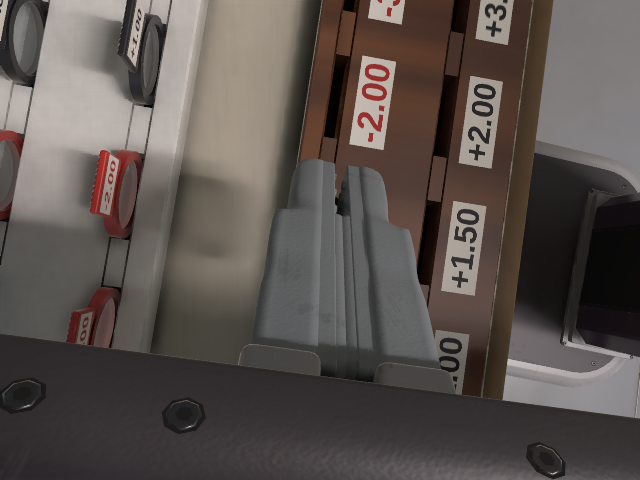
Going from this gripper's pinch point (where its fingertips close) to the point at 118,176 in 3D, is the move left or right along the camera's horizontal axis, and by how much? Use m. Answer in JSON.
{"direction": "left", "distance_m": 0.084}

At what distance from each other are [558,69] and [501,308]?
1.065 meters

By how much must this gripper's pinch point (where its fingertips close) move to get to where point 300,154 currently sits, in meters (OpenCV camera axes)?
(-0.012, -0.029, 0.086)

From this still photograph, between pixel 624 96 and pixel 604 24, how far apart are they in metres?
0.167

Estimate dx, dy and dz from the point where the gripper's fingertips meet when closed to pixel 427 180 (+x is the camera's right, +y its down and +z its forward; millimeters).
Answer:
(46, -18, 91)

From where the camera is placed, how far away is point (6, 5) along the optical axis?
20.6 centimetres

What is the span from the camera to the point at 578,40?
116.5 cm

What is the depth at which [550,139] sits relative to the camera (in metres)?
1.149

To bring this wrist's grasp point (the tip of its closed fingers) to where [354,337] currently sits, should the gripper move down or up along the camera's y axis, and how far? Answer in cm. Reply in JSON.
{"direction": "down", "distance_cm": 2.7}

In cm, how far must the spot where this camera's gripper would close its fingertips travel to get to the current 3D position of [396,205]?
9.5

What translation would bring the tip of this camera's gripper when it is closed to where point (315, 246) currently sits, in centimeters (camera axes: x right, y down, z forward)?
(-0.4, 1.1, -4.5)

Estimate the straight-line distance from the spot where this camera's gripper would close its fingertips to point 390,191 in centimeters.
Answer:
9.4

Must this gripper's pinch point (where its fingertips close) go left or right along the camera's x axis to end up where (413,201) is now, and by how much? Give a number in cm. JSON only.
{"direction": "right", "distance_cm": 4.0}

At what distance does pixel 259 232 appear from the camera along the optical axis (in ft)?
0.842

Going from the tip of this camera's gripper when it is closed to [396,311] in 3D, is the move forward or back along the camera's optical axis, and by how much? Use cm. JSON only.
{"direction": "back", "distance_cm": 5.7}

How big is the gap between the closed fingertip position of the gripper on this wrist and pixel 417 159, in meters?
0.104

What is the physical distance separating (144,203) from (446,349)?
151 mm

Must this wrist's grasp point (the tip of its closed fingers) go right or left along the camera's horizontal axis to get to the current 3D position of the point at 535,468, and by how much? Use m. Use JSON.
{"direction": "right", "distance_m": 0.022}

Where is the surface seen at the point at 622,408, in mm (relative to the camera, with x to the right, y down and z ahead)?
(653, 364, 1137)

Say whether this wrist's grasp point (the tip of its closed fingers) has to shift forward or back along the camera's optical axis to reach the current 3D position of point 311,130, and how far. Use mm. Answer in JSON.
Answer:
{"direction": "forward", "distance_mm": 87}
